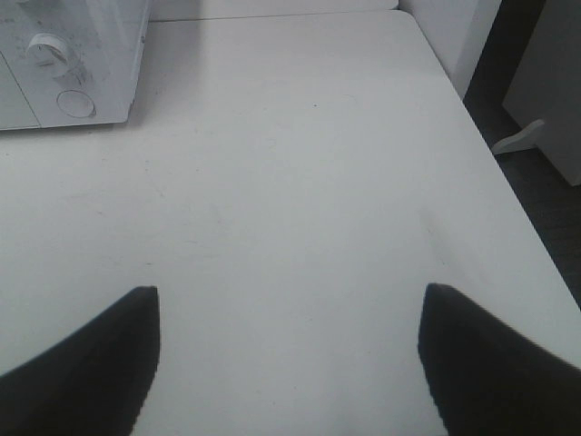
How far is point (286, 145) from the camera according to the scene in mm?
510

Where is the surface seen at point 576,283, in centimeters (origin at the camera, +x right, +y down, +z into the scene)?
(70.6, 20.5, 113.4)

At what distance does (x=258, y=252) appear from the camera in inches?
16.51

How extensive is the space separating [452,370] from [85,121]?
1.604 feet

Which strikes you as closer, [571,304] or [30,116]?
[571,304]

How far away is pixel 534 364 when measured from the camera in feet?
0.259

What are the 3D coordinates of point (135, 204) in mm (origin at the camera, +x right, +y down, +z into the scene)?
(-155, 4, 454)

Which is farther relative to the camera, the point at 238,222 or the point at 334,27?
the point at 334,27

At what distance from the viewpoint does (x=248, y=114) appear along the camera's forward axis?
0.543 meters

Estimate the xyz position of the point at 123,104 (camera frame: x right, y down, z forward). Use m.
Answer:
(-0.180, -0.103, 0.491)

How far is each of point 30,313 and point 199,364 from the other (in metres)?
0.151

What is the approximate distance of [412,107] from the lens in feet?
1.821

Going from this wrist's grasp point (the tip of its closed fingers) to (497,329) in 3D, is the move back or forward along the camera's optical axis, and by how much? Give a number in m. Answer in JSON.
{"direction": "back", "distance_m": 0.028}

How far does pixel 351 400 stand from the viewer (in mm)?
338

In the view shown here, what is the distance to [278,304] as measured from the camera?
1.266ft

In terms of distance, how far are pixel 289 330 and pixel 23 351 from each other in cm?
21.0

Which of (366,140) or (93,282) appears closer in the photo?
(93,282)

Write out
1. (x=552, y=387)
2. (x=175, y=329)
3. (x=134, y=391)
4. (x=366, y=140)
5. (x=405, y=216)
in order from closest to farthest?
1. (x=552, y=387)
2. (x=134, y=391)
3. (x=175, y=329)
4. (x=405, y=216)
5. (x=366, y=140)

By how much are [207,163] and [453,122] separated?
0.291m

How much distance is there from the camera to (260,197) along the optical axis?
0.462m

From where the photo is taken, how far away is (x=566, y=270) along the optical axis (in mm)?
1155

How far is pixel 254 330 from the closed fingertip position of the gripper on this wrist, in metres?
0.264

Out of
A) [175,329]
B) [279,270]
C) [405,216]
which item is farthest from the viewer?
[405,216]

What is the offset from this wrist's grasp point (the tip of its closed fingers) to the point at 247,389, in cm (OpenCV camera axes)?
(-3.3, 11.0, 22.2)

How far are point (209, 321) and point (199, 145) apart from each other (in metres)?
0.211

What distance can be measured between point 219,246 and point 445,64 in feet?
1.312

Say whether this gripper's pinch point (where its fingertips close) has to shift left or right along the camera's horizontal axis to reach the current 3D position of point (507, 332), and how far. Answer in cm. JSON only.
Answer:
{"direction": "right", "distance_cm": 4.3}
